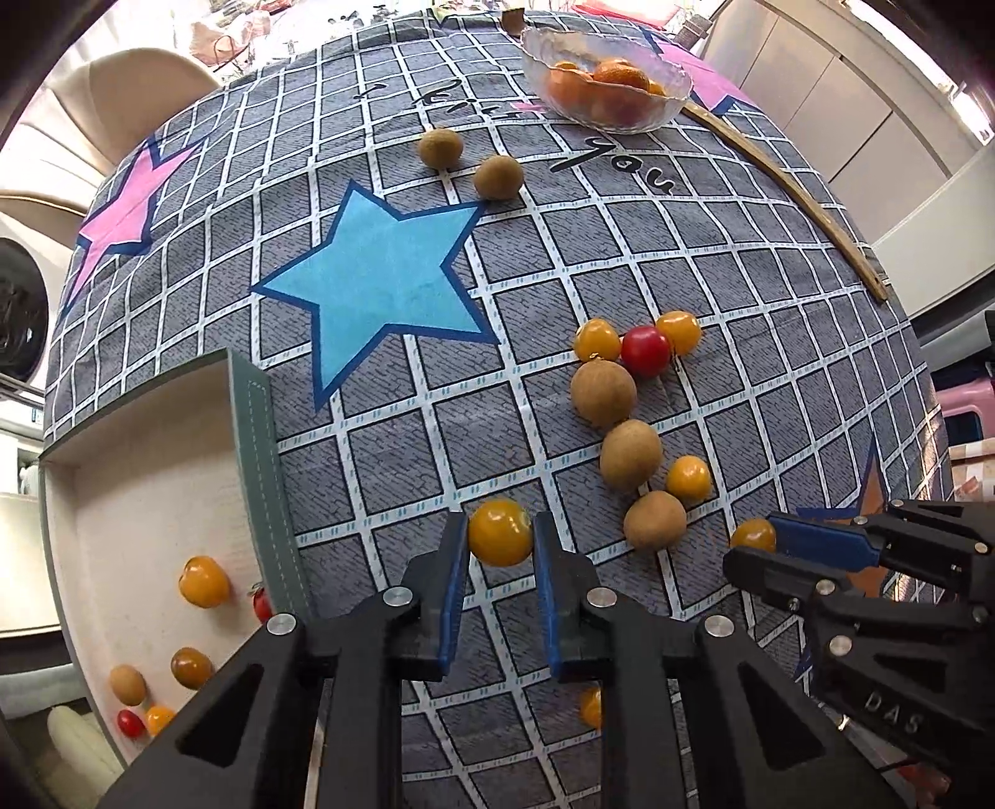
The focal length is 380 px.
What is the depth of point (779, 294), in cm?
18.6
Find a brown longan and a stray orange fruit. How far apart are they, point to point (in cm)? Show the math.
Brown longan: pixel (602, 389), depth ≈ 14.5 cm
Stray orange fruit: pixel (596, 341), depth ≈ 15.4 cm
Difference across the image ≈ 2.1 cm
Depth difference = 15.4 - 14.5 = 0.9 cm
Total distance = √(difference across the image² + depth difference²) = √(2.1² + 0.9²) = 2.3 cm
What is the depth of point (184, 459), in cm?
14.8
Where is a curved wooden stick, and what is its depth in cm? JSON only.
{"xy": [731, 135], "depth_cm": 21.2}
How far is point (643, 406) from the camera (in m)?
0.166
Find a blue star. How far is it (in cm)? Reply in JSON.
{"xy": [381, 276], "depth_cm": 17.4}
